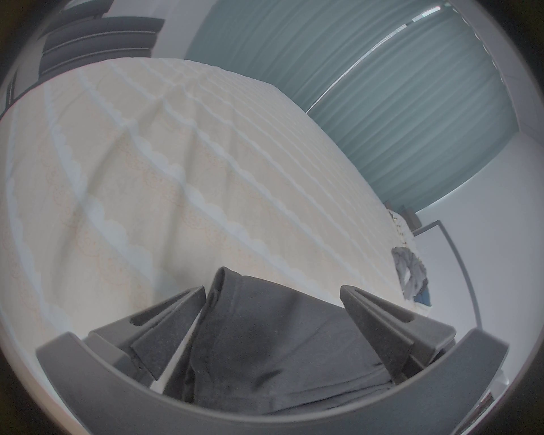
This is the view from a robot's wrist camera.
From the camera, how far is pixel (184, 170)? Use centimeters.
13

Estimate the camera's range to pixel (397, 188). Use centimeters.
127

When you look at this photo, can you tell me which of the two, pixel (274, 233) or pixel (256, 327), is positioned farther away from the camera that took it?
pixel (274, 233)

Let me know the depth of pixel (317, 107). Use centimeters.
111

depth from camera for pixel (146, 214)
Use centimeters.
10

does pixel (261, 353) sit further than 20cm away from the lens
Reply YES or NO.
NO.

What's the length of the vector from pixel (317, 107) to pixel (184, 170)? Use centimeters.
145

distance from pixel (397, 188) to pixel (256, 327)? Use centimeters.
185

